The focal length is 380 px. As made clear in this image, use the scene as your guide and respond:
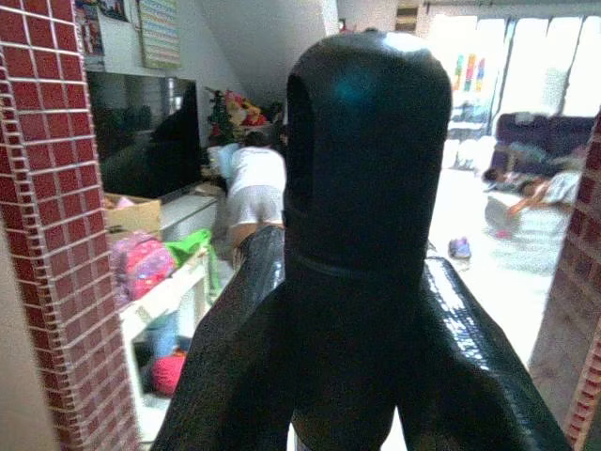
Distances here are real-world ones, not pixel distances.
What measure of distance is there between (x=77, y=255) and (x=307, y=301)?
0.838 metres

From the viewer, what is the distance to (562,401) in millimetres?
590

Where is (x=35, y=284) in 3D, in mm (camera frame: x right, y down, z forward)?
(-491, 121, 706)

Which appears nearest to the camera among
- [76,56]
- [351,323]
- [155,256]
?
[351,323]

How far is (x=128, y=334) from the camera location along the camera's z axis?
99.7 centimetres

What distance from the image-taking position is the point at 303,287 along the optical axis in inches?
2.42

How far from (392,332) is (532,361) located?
820mm

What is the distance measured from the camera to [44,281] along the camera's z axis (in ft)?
2.318

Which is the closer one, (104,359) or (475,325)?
(475,325)

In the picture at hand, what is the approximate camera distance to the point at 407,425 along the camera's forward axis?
6.8 cm

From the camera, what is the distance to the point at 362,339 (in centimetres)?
6.2

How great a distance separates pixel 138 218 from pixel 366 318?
1266mm

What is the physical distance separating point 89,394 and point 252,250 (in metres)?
0.965

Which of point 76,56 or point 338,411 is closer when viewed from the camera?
point 338,411

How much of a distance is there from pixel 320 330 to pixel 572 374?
690mm

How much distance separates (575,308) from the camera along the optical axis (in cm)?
59.2

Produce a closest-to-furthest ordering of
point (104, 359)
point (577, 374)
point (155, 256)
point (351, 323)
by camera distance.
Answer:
point (351, 323)
point (577, 374)
point (104, 359)
point (155, 256)

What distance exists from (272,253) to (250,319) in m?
0.015

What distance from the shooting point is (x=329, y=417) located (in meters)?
0.072

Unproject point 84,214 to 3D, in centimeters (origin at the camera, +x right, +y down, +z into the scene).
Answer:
(-43.8, -0.9, 77.2)

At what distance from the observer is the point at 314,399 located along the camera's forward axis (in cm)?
7.1

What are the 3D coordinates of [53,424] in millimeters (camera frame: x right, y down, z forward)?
(-544, 454, 843)

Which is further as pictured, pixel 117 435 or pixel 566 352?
pixel 117 435
